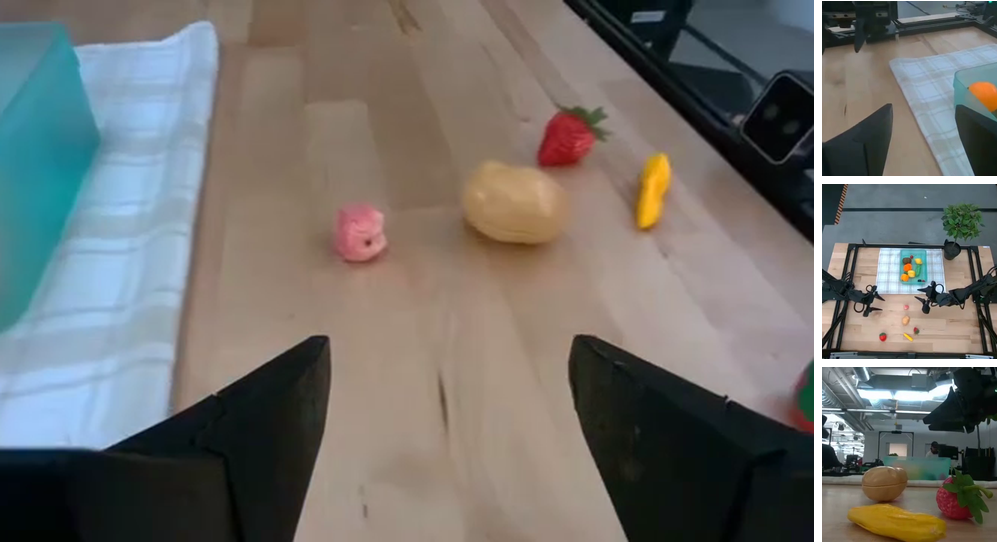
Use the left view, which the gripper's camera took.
if the hand moves 4 inches straight ahead, does it still fall short of the tan plastic potato located at (x=516, y=203)
yes
Tell me whether the tan plastic potato located at (x=516, y=203) sits left of the fingers.
no
how much left or right till im lined up with the small pink toy fruit located at (x=361, y=234)
I need it in inches.
1.1 left
Advance the TCP 2.9 inches along its approach direction: would it remain short of the small pink toy fruit located at (x=361, y=234)?
yes
